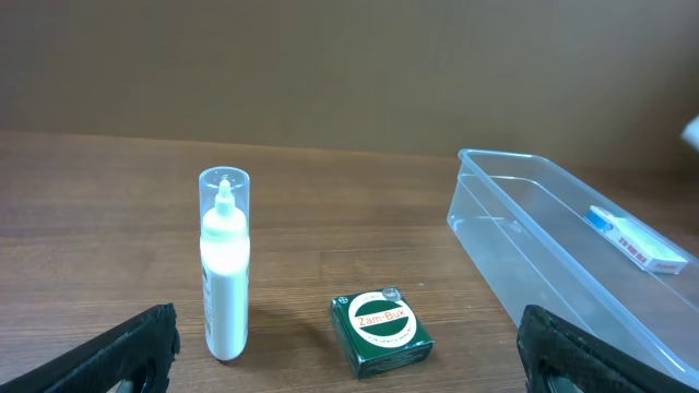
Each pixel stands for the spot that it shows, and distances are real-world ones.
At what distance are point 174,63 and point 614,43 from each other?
739 millimetres

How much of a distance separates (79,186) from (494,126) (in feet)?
2.165

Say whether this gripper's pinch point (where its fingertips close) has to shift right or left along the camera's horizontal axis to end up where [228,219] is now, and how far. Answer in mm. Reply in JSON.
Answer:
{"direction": "left", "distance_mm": 70}

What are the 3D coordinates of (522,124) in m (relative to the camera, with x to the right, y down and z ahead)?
(0.332, -0.140, 0.681)

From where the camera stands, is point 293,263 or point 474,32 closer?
point 293,263

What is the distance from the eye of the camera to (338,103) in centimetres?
59.2

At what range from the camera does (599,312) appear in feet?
0.826

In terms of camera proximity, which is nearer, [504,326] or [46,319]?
[46,319]

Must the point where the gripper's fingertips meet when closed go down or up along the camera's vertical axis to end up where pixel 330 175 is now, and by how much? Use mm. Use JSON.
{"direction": "up", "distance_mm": 68}

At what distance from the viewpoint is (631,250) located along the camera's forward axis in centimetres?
34.5

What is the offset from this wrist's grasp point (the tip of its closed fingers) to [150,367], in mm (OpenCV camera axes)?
(-47, 7, -12)

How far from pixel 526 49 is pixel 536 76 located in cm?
5.7

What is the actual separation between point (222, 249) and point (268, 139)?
1.360 feet

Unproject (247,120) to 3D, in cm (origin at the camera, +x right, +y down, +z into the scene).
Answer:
(-16.9, -12.6, 57.9)

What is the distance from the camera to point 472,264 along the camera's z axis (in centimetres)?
40.6

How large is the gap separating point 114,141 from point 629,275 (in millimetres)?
686

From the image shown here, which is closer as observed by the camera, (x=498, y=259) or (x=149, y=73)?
(x=498, y=259)

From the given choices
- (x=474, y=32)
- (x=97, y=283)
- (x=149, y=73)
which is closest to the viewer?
(x=97, y=283)

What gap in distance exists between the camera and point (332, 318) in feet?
1.016

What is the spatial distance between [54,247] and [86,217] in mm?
50

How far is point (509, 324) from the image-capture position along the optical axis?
1.097 feet

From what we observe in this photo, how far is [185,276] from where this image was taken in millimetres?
325

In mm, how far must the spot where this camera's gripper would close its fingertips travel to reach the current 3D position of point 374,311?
204

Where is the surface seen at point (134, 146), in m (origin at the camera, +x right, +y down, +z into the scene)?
(-0.324, -0.076, 0.529)

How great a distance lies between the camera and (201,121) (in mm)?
565

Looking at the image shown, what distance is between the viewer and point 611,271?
1.232 ft

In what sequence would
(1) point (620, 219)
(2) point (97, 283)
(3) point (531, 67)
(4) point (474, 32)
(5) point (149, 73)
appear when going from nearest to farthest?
1. (2) point (97, 283)
2. (1) point (620, 219)
3. (5) point (149, 73)
4. (4) point (474, 32)
5. (3) point (531, 67)
